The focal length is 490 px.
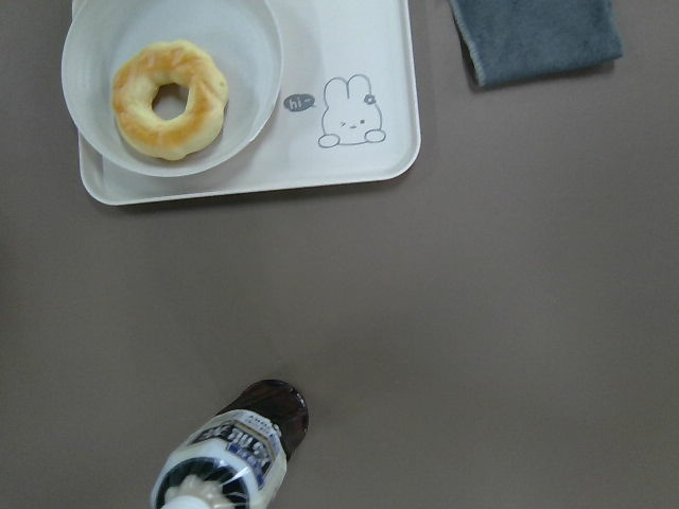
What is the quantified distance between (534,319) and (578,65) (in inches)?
8.57

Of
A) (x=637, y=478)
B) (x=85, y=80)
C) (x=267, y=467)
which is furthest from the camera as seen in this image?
(x=85, y=80)

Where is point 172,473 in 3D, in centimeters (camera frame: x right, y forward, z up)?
(-9.0, 26.3, -11.8)

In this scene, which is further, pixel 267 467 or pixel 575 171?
pixel 575 171

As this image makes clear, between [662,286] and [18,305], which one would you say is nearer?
[662,286]

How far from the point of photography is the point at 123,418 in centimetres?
44.4

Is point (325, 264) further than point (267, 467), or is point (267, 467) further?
point (325, 264)

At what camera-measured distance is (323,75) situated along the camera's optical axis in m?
0.441

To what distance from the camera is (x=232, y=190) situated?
0.433 m

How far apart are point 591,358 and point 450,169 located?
0.200 metres

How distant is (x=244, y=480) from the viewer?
265mm

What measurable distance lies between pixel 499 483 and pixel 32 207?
48.8 centimetres

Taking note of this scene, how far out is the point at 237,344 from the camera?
1.437 ft

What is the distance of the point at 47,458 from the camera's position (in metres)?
0.448

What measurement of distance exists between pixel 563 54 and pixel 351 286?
0.875ft

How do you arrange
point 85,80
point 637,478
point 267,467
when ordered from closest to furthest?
1. point 267,467
2. point 637,478
3. point 85,80

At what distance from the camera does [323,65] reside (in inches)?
17.36

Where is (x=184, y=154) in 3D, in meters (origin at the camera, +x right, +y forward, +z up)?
(-0.137, 0.427, 0.086)

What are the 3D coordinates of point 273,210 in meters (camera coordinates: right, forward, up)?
(-0.061, 0.441, 0.038)

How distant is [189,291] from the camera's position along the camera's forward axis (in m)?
0.444

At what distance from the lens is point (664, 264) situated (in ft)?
1.344

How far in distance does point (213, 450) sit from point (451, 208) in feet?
0.893

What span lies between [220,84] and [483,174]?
23.9 cm
